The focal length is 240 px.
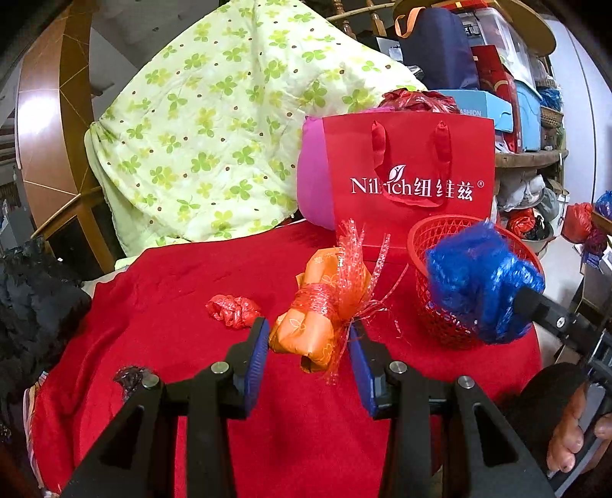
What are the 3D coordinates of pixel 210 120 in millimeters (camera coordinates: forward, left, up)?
(858, 428, 643)

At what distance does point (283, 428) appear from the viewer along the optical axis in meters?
0.254

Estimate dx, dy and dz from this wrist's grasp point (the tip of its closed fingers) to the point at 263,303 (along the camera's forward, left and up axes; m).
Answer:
(0.358, 0.090, -0.051)

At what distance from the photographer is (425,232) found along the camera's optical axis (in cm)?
36.5

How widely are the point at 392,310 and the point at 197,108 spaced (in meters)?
1.097

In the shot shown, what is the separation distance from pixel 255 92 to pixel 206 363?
42.25 inches

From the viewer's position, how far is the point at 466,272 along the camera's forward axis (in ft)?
0.433

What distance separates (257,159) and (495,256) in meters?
1.038

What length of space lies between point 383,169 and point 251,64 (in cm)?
93.1

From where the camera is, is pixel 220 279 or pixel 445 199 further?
pixel 220 279

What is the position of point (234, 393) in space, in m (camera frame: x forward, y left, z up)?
(0.069, 0.025, -0.045)

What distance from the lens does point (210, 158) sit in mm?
919

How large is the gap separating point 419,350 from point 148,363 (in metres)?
0.525

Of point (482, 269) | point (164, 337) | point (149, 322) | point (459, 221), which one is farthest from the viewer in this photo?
point (149, 322)

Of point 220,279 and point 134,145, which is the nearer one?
point 220,279

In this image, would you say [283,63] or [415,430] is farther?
[283,63]

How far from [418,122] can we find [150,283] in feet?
2.645

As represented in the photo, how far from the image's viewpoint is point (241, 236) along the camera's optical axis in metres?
0.907

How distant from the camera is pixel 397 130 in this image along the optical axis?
362 mm

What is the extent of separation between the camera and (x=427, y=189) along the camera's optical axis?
40.3 cm

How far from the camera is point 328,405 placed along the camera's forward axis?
27.3 cm

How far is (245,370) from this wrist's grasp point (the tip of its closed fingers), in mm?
57

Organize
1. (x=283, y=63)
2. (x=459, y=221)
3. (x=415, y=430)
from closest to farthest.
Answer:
(x=415, y=430) → (x=459, y=221) → (x=283, y=63)

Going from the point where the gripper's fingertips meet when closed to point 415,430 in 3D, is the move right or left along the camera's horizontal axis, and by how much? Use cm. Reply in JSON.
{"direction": "right", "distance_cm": 3.0}

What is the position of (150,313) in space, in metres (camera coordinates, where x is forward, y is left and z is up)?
(0.542, 0.431, -0.139)

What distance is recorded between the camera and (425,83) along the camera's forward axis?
539 mm

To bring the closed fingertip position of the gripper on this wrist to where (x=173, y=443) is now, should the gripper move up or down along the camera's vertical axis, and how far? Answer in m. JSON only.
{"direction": "down", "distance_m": 0.026}
